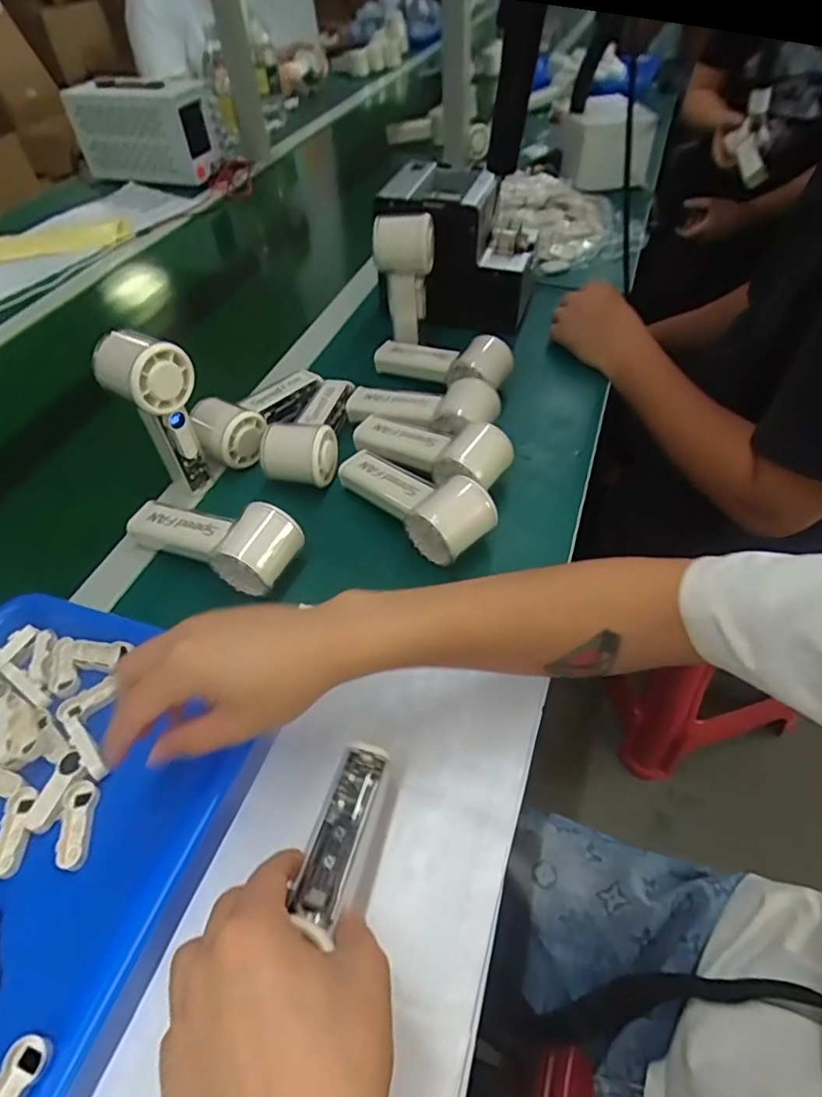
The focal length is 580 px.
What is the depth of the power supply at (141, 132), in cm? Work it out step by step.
Opposite edges: (74, 132), (219, 133)
Physical size ≈ 28.5 cm
Size in pixels = √((219 − 74)² + (133 − 132)²) = 145 px
Depth = focal length × physical size ÷ size in pixels = 580 × 28.5 ÷ 145 = 114.0 cm
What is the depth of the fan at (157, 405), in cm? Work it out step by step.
Opposite edges: (102, 337), (210, 479)
Physical size ≈ 15.7 cm
Size in pixels = √((210 − 102)² + (479 − 337)²) = 178 px
Depth = focal length × physical size ÷ size in pixels = 580 × 15.7 ÷ 178 = 51.2 cm
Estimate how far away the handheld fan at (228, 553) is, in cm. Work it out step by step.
Opposite edges: (146, 502), (284, 570)
Physical size ≈ 13.1 cm
Size in pixels = √((284 − 146)² + (570 − 502)²) = 154 px
Depth = focal length × physical size ÷ size in pixels = 580 × 13.1 ÷ 154 = 49.3 cm
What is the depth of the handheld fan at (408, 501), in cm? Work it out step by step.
Opposite edges: (359, 451), (469, 548)
Physical size ≈ 12.8 cm
Size in pixels = √((469 − 359)² + (548 − 451)²) = 147 px
Depth = focal length × physical size ÷ size in pixels = 580 × 12.8 ÷ 147 = 50.5 cm
